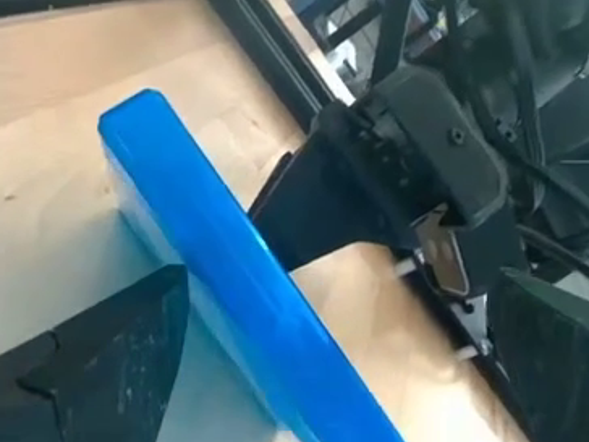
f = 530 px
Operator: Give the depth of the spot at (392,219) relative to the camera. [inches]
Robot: 7.4 inches
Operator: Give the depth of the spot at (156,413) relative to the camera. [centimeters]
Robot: 8.8 centimeters
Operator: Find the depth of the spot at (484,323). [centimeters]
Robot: 51.6 centimeters
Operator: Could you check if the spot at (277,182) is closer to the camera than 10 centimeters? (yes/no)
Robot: No
